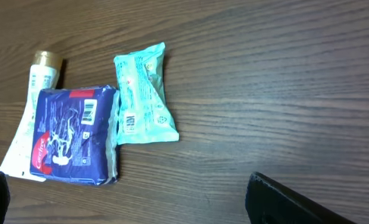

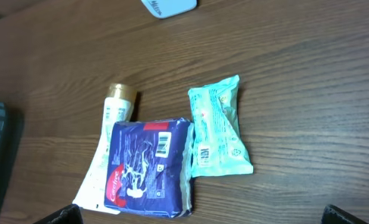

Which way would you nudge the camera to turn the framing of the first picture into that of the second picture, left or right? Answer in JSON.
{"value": "left"}
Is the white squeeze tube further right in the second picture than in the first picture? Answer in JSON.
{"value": "yes"}
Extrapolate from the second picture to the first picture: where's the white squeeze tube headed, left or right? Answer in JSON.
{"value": "left"}
